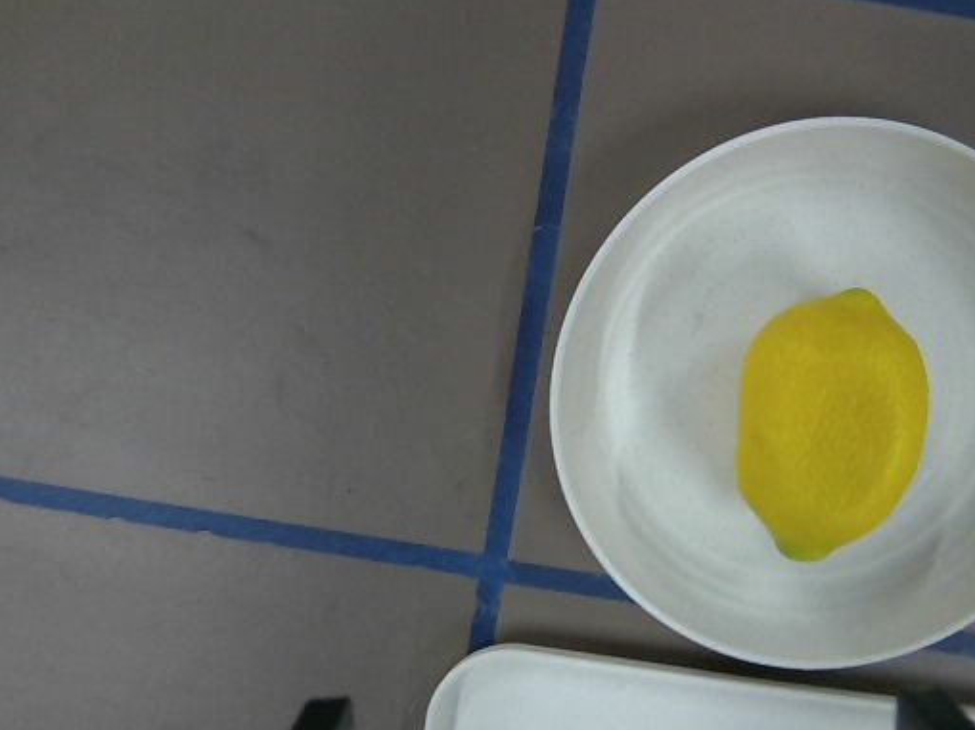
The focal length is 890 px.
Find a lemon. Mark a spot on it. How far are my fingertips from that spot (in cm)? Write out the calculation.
Where the fingertips would meet: pixel (619, 713), depth ~ 16.0 cm
Lemon: pixel (832, 424), depth ~ 28.2 cm
Ahead = object depth - fingertip depth = 28.2 - 16.0 = 12.2 cm
Right of the fingertips ~ 7.6 cm
Down from the fingertips ~ -4.8 cm
Total distance = sqrt(ahead**2 + right**2 + down**2) = sqrt(12.2**2 + 7.6**2 + (-4.8)**2) = 15.2 cm
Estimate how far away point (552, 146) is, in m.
0.329
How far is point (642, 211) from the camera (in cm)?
30.6
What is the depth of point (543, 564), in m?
0.357
